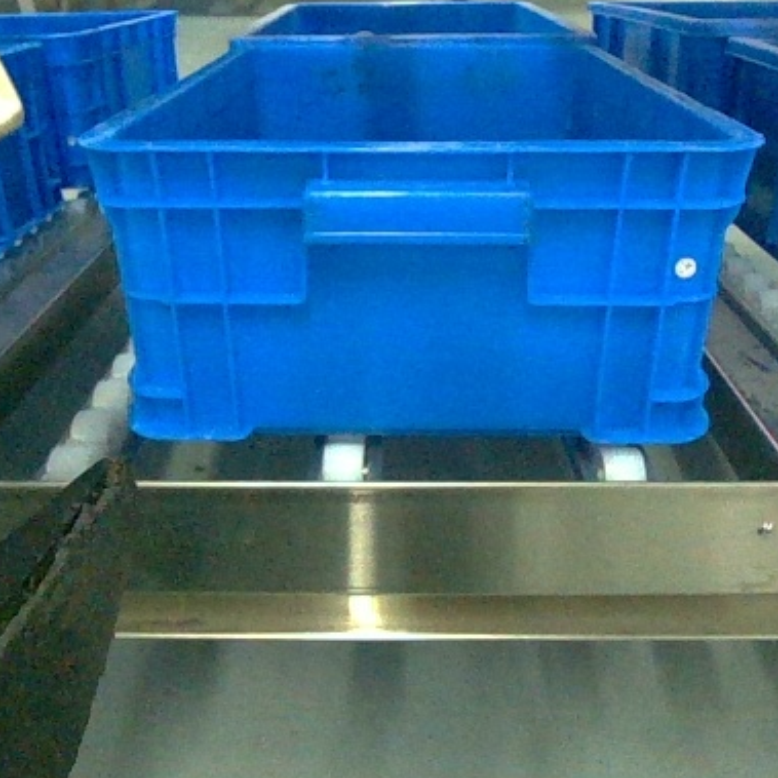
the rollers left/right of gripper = left
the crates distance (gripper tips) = 11 inches
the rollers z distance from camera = 17 inches
